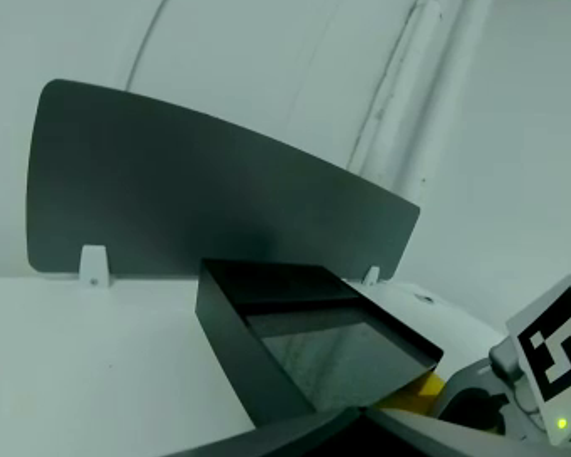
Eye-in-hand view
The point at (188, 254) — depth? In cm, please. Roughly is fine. 41cm.
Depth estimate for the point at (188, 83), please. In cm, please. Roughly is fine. 44cm.
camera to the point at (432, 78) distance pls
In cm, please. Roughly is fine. 72cm.
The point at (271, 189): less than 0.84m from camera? Yep.
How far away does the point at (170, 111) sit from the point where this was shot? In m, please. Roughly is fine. 0.33m.
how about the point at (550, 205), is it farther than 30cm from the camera Yep.
